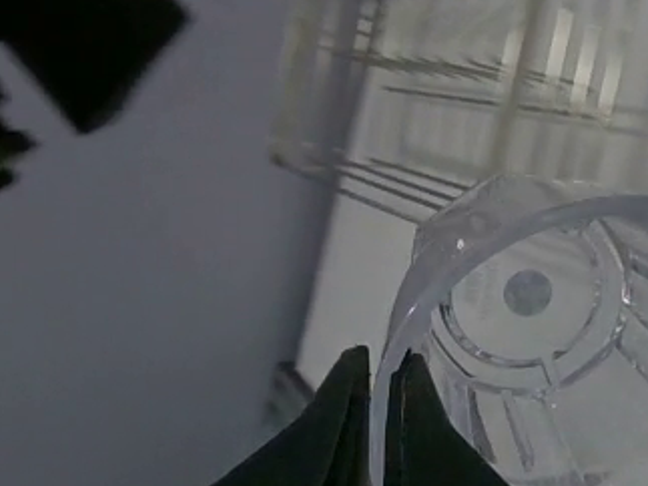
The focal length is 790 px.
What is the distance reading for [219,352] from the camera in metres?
0.840

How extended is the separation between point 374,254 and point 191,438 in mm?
306

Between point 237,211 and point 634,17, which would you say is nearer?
point 634,17

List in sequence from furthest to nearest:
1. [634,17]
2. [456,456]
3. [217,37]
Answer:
[217,37] → [634,17] → [456,456]

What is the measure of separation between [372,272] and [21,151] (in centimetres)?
43.5

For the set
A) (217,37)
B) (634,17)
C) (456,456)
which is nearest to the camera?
(456,456)

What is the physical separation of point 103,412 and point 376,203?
1.138 ft

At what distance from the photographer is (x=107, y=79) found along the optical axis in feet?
1.016

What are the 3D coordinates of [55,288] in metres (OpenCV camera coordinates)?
(-0.245, 0.042, 0.754)

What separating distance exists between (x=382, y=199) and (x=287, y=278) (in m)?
0.173

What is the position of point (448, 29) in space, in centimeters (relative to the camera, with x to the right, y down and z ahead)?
(10.3, -17.6, 64.6)

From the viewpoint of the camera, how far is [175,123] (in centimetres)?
75.3

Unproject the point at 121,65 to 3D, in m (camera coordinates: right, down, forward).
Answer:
(-0.074, -0.066, 0.305)

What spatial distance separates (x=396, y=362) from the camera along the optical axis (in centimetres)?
13.2

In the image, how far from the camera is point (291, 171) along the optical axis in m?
0.812

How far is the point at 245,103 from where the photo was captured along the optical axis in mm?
773

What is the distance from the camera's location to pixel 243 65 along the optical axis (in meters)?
0.761

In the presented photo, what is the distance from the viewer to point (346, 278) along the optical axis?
2.518 ft

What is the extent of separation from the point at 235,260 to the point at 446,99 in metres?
0.292

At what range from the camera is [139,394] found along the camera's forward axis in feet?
2.684

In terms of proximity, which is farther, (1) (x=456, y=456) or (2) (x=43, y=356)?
(2) (x=43, y=356)

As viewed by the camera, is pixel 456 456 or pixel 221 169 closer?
pixel 456 456

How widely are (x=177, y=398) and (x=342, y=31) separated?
16.14 inches
